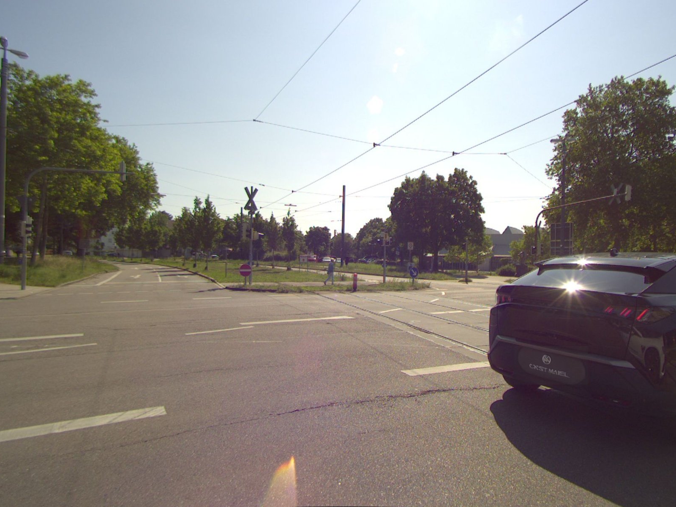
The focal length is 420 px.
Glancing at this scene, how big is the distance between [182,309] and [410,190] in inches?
1649

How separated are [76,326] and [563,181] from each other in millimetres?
43616

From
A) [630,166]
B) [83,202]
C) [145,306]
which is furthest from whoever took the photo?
[83,202]

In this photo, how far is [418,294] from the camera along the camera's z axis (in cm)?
1662

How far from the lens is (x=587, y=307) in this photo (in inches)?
125

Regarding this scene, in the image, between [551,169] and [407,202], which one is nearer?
[551,169]

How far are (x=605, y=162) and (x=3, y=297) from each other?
39.5 meters

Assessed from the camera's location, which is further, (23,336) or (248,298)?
(248,298)

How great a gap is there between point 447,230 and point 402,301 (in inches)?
1615

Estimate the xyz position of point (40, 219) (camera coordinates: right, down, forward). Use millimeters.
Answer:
(-25300, -2730, 35903)

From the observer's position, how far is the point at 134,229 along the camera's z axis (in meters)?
72.8

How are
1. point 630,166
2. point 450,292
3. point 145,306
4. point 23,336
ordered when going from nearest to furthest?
point 23,336
point 145,306
point 450,292
point 630,166

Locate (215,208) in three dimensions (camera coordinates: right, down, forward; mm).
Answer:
(-11506, -4098, 39309)

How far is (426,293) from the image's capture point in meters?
16.9

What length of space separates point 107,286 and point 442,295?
14.5 meters

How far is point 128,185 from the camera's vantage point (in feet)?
173

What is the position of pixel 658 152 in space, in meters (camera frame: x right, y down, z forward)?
(29.72, -9.01, 38.16)

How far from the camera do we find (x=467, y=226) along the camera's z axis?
56251 millimetres

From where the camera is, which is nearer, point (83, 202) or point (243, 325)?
point (243, 325)

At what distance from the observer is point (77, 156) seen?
89.9 ft

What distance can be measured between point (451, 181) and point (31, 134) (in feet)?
145

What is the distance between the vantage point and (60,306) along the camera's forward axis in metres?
11.4

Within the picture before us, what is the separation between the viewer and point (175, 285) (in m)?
19.1
